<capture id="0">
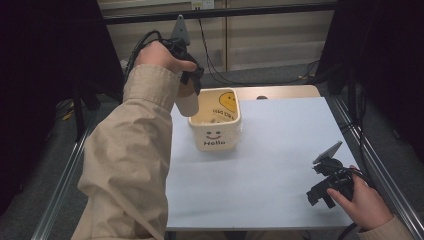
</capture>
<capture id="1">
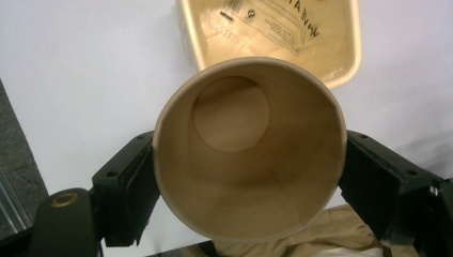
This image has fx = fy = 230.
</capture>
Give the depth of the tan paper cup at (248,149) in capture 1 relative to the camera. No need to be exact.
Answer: 0.17 m
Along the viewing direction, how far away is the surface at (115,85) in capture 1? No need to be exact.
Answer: 0.34 m
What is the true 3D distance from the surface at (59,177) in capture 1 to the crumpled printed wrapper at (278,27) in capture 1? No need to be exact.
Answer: 0.40 m
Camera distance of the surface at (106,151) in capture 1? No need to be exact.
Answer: 0.36 m
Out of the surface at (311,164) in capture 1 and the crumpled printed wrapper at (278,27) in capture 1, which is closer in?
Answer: the surface at (311,164) in capture 1
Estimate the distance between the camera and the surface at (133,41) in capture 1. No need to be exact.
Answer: 0.33 m
